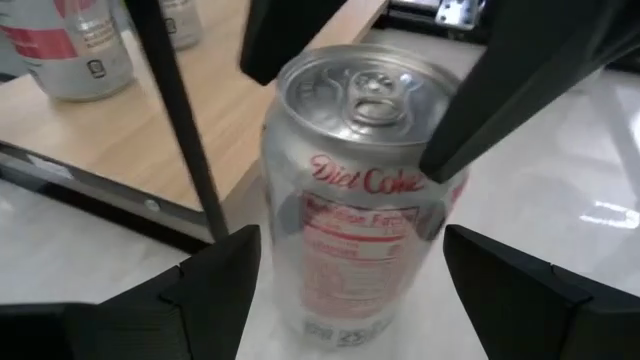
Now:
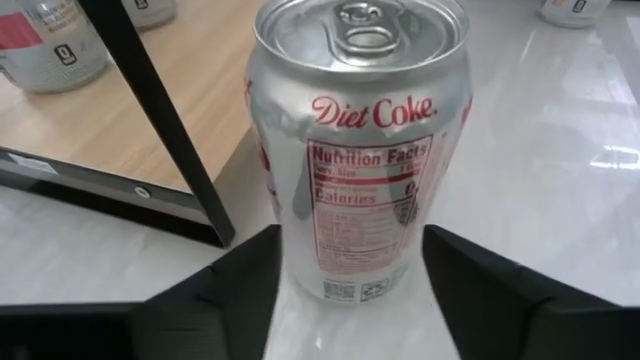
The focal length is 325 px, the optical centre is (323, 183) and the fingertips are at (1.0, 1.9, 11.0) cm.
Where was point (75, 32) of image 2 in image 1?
[109, 50]
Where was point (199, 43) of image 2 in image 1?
[219, 69]
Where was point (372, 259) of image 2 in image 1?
[352, 308]
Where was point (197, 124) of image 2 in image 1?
[213, 142]
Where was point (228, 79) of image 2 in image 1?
[245, 105]
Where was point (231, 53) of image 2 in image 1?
[251, 81]
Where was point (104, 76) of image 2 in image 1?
[126, 90]
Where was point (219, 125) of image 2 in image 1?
[233, 148]
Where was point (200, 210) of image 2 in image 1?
[206, 228]
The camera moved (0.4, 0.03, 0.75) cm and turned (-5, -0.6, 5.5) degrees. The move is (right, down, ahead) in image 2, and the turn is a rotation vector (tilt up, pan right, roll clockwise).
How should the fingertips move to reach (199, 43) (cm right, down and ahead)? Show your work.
In image 1: (219, 69)
Lens distortion: small
Corrected for the turn = (219, 69) rotated by (5, 0.6, -5.5) degrees = (207, 47)
Parallax in x = 207 - 199 = 8 px, too small to triangulate
Depth by eye ~ 24.3 cm
Right of the camera = (x - centre x) * depth / focal length = (199 - 323) * 24.3 / 325 = -9.3 cm
Down from the camera = (y - centre y) * depth / focal length = (43 - 183) * 24.3 / 325 = -10.5 cm
Offset = (right, down, depth) - fingertips = (-9.3, -10.5, 24.3) - (1.0, 1.9, 11.0) = (-10.3, -12.4, 13.3) cm
Is that point where the fingertips would close? no
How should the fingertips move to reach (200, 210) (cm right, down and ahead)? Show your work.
In image 1: (206, 228)
Lens distortion: small
Corrected for the turn = (206, 228) rotated by (5, 0.6, -5.5) degrees = (214, 210)
Parallax in x = 214 - 200 = 14 px
Pixels from centre = 214 - 323 = -109 px
Depth = (focal length * move right - pixels from centre * move ahead) / parallax = (325 * 0.4 - (-109) * 0.75) / 14 = (130 - (-81.75)) / 14 = 211.75 / 14 = 15.1 cm
Right of the camera = (x - centre x) * depth / focal length = (200 - 323) * 15.1 / 325 = -5.7 cm
Down from the camera = (y - centre y) * depth / focal length = (210 - 183) * 15.1 / 325 = 1.3 cm
Offset = (right, down, depth) - fingertips = (-5.7, 1.3, 15.1) - (1.0, 1.9, 11.0) = (-6.7, -0.6, 4.1) cm
Is that point where the fingertips would close? no
